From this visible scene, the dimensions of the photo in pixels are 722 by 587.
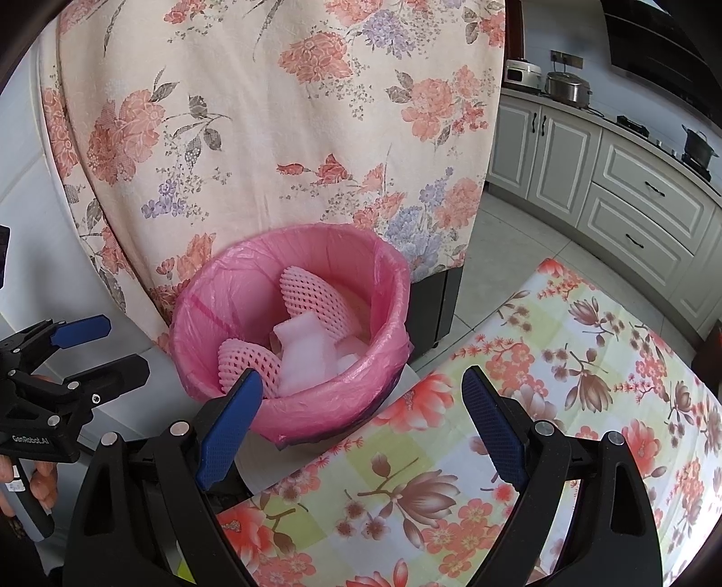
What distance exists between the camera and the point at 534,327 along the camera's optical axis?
0.281 meters

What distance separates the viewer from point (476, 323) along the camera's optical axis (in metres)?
1.037

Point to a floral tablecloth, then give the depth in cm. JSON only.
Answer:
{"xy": [563, 406], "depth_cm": 21.2}

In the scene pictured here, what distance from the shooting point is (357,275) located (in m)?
0.349

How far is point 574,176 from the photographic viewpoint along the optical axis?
43.04 inches

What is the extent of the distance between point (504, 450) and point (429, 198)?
1.546ft

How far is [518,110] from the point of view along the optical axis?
115.8 centimetres

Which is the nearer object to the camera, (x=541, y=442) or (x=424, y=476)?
(x=541, y=442)

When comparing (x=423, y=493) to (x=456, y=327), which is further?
(x=456, y=327)

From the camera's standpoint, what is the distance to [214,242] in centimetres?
31.2

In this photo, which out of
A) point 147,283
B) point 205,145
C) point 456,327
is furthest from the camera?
point 456,327

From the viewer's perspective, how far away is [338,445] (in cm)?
22.6

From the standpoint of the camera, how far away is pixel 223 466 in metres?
0.070

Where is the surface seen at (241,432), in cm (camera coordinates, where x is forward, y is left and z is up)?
(8.8, 4.5, -5.0)

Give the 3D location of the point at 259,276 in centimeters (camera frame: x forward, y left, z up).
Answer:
(35.6, 13.8, 3.0)

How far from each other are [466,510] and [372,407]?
0.463 ft

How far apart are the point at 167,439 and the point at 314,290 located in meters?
0.279

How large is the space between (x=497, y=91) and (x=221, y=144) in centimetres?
48.3
